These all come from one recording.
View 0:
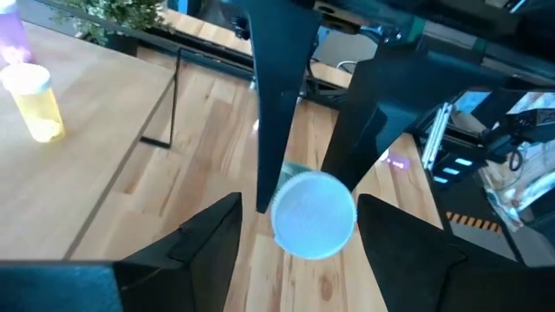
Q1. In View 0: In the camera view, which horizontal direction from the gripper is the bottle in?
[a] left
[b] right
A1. a

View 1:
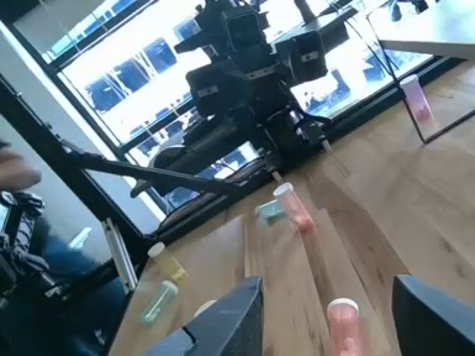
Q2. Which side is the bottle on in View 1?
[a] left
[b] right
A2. b

